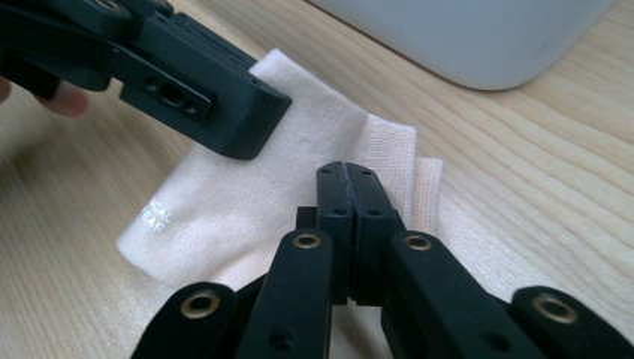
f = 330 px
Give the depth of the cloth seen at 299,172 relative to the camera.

About 0.10 metres

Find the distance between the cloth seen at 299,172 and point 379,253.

About 0.04 metres

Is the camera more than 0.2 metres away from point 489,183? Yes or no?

No

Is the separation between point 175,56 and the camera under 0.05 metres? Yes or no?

No

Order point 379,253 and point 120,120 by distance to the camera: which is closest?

Point 379,253

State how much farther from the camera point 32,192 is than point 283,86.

About 0.06 metres

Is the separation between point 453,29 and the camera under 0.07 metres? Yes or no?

No

